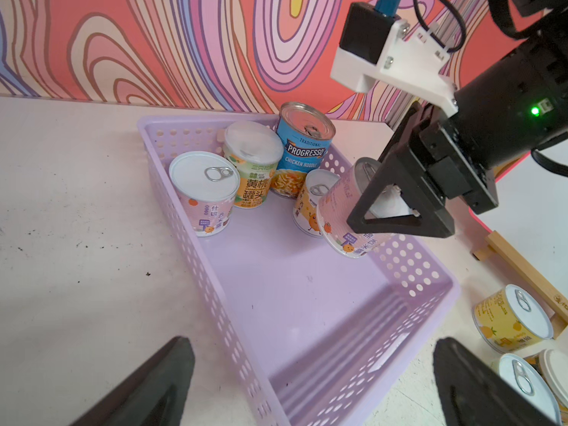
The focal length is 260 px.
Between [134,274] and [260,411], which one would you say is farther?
[134,274]

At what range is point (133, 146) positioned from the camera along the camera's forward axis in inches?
15.02

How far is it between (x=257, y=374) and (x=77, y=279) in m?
0.194

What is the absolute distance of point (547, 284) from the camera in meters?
0.392

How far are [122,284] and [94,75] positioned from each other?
1.087 feet

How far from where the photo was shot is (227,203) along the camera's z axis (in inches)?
11.65

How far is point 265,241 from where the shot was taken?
34.1 cm

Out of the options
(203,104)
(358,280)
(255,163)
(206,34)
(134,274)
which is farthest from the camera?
(203,104)

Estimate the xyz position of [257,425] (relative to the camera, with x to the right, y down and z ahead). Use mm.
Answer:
(-21, 168, 224)

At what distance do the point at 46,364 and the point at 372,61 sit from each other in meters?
0.316

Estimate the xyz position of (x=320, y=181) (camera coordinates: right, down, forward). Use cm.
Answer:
(5.4, -4.3, 36.1)

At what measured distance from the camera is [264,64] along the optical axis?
0.519 meters

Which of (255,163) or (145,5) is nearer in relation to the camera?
(255,163)

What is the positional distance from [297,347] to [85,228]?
0.814 feet

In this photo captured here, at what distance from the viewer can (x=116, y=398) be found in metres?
0.074

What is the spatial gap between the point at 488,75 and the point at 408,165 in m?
0.069

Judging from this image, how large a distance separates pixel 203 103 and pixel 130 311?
393mm

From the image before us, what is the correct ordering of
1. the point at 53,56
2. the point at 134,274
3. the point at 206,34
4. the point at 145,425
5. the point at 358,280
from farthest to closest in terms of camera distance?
the point at 206,34 > the point at 53,56 > the point at 358,280 > the point at 134,274 > the point at 145,425

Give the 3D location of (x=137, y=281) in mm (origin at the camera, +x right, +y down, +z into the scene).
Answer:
(-141, 62, 270)

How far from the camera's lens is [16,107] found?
364mm

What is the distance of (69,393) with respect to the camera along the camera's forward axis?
20.9 centimetres

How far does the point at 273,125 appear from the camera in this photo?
0.392m

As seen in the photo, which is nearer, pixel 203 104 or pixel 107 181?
pixel 107 181
